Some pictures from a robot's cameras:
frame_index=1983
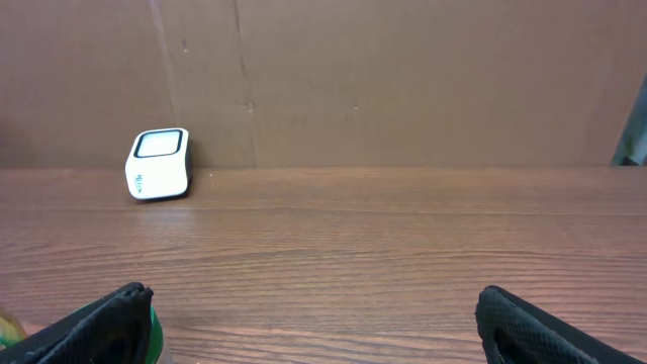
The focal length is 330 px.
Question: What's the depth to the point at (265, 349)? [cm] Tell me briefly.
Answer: That's 28.2cm.

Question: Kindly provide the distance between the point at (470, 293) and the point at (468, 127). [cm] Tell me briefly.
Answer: Close to 33.9cm.

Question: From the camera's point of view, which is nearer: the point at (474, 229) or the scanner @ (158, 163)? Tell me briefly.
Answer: The point at (474, 229) is the nearer one.

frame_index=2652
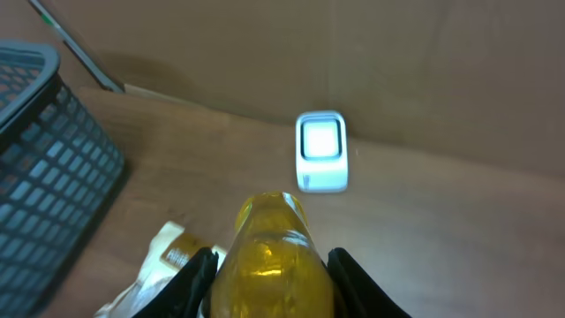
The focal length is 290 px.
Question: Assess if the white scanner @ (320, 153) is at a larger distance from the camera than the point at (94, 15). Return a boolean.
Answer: false

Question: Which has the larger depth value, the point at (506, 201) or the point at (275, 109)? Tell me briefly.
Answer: the point at (275, 109)

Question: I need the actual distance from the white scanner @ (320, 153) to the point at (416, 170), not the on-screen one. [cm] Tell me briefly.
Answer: roughly 18.9cm

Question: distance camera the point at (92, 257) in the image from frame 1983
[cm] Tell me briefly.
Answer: Around 40.5cm.

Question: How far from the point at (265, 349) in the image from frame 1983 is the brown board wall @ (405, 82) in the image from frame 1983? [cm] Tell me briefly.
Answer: My estimate is 45.3cm.

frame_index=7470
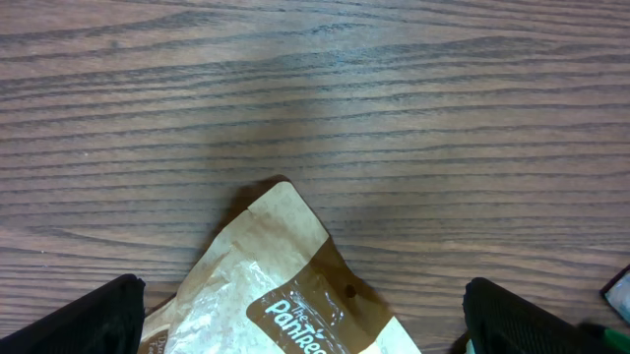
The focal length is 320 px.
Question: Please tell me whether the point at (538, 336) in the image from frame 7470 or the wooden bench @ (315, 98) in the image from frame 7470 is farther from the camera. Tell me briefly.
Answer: The wooden bench @ (315, 98) in the image from frame 7470 is more distant.

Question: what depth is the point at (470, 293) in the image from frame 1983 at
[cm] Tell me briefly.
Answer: Depth: 32.9cm.

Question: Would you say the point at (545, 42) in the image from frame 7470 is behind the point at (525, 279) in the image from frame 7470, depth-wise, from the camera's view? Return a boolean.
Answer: false

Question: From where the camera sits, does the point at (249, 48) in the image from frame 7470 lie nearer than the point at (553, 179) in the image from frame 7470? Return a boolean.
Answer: true

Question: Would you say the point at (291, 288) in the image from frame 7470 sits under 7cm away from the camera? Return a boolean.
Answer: false

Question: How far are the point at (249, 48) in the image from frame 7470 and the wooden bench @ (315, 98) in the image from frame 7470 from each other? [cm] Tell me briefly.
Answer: Estimated: 4.2cm.

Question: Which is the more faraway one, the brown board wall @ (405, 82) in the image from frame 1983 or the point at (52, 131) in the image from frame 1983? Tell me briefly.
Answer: The point at (52, 131) in the image from frame 1983.

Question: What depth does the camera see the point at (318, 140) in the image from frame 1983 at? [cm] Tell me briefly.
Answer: 60.9cm from the camera.

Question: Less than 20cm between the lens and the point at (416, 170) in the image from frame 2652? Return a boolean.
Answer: false

